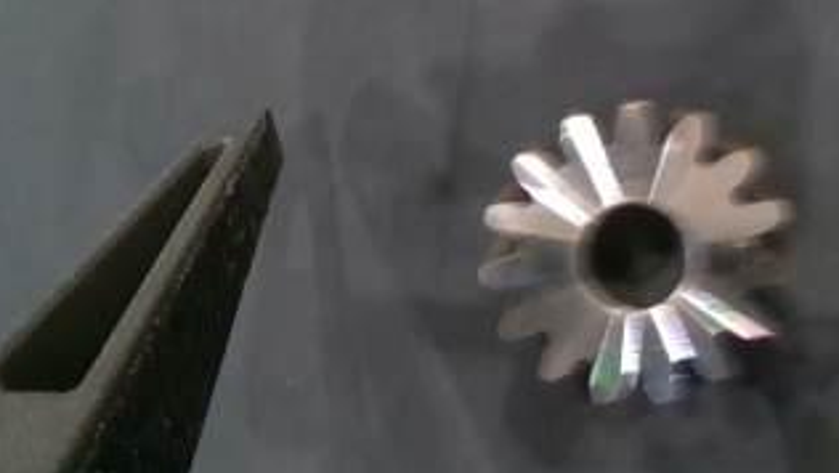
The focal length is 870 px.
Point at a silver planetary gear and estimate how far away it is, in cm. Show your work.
Location: (627, 256)
Endpoints: (497, 232), (767, 275)
Apparent span = sqrt((767 - 497)^2 + (275 - 232)^2) = 273 px
Real span: about 3.8 cm
Distance = focal length * real span / apparent span = 870 * 3.8 / 273 = 12.1 cm
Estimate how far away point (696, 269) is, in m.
0.12
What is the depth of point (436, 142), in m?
0.14
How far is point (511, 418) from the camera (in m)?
0.15
